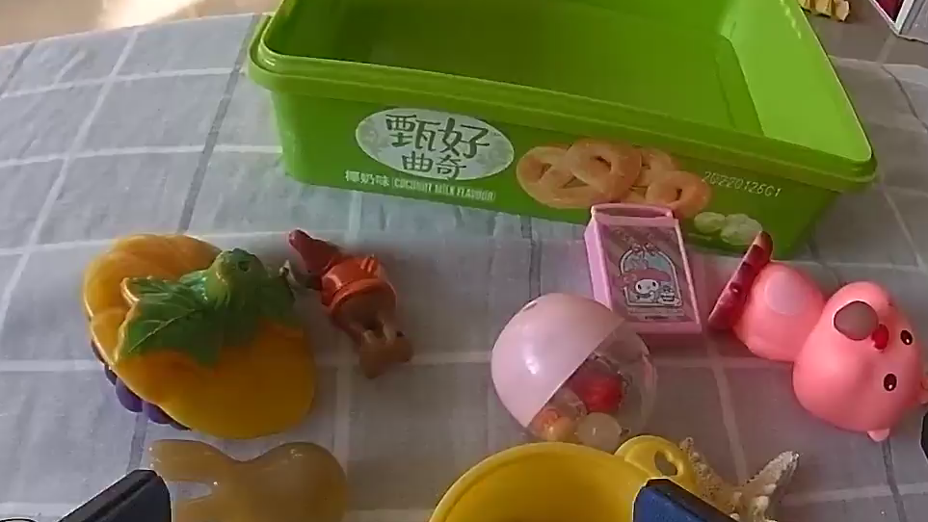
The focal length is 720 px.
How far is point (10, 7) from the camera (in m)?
1.011
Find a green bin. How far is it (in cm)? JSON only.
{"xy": [459, 44], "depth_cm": 37.0}
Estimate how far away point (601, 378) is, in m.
0.219
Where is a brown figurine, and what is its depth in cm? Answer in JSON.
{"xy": [357, 297], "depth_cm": 24.8}
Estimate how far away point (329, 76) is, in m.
0.246
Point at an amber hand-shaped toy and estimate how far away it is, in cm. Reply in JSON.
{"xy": [288, 492], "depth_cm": 20.3}
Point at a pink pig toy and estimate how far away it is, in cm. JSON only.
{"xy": [855, 352], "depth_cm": 21.6}
